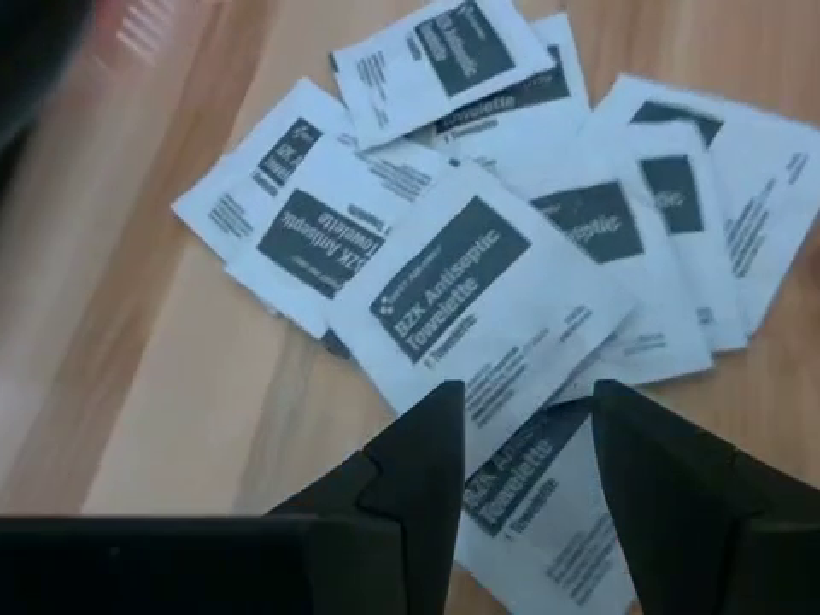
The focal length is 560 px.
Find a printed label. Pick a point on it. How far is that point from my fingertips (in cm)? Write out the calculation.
Where the fingertips would meet: at (533, 409), depth ≈ 11.0 cm
Printed label: at (475, 246), depth ≈ 13.4 cm
Ahead = object depth - fingertip depth = 13.4 - 11.0 = 2.4 cm
Right of the fingertips ≈ -1.2 cm
Down from the fingertips ≈ -3.5 cm
Straight-line distance = √(ahead² + right² + down²) = √(2.4² + (-1.2)² + (-3.5)²) = 4.4 cm
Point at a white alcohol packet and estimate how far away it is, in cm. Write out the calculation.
Position in the image: (480, 304)
Edge pixels: (388, 401), (552, 227)
Span in the image = √((552 - 388)² + (401 - 227)²) = 239 px
Actual span ≈ 5.6 cm
Depth = focal length · actual span / span in the image = 560 · 5.6 / 239 = 13.1 cm
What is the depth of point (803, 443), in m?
0.104
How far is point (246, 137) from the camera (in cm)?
17.1
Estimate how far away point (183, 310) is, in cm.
15.4
